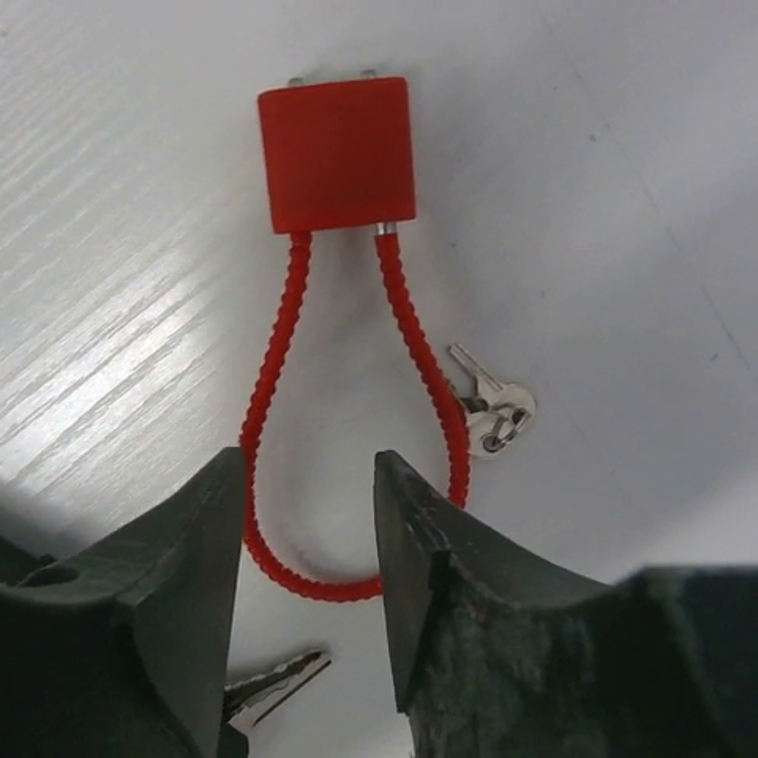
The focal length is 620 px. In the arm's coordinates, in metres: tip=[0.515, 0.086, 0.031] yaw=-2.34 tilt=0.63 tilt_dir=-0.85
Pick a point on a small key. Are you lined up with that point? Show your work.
Small key: at (501, 409)
Spot straight below the gripper: (305, 435)
Error right in the image ≈ 0.054 m
Error up in the image ≈ 0.006 m
Image right, in the arm's axes = (cos(yaw), sin(yaw)) = (cos(-2.34), sin(-2.34)) = (-0.696, -0.718)
Image up, in the arm's axes = (-sin(yaw), cos(yaw)) = (0.718, -0.696)
Move = error right * image right + error up * image up = 0.054 * (-0.696, -0.718) + 0.006 * (0.718, -0.696) = (-0.033, -0.043) m
Goal = tip + move = (0.515, 0.086) + (-0.033, -0.043) = (0.482, 0.043) m
Length of the move = sqrt((-0.033)^2 + (-0.043)^2) = 0.054 m
Lined up (within 0.02 m)? 0.054 >= 0.02, so no
